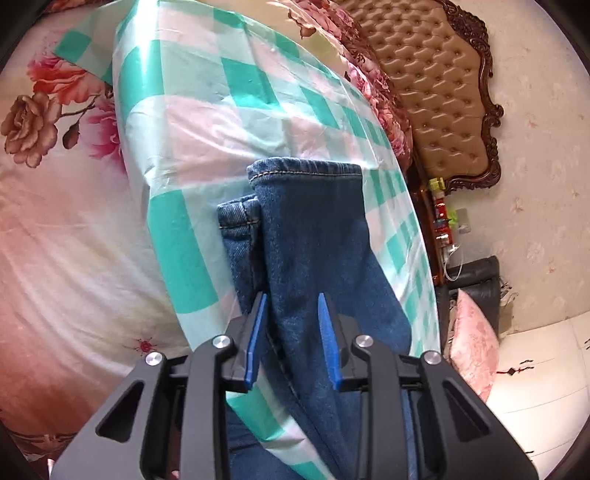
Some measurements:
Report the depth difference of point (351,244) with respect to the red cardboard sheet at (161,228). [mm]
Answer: The camera can't see the red cardboard sheet from here.
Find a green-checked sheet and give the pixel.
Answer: (207,122)
